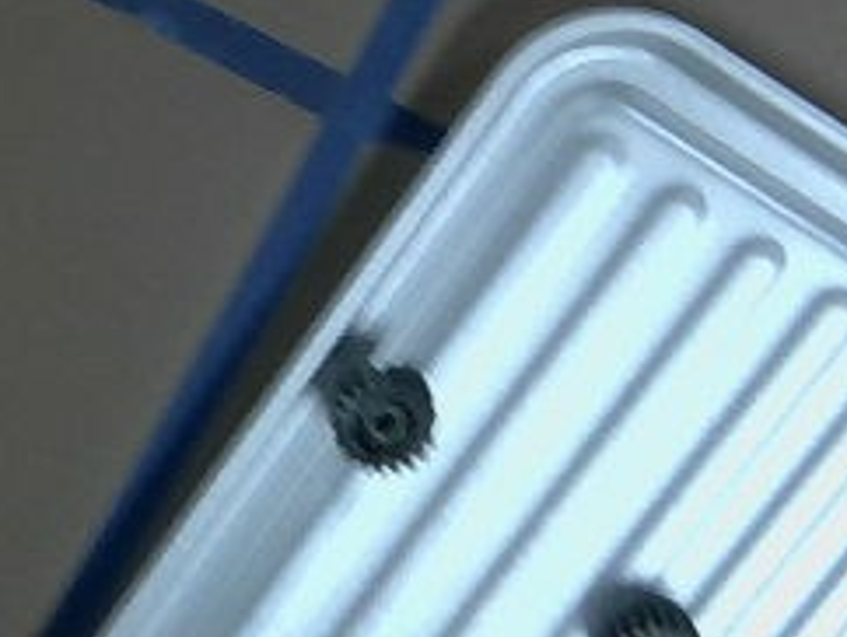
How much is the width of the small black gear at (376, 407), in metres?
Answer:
roughly 0.03 m
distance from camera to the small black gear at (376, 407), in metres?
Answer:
roughly 0.33 m
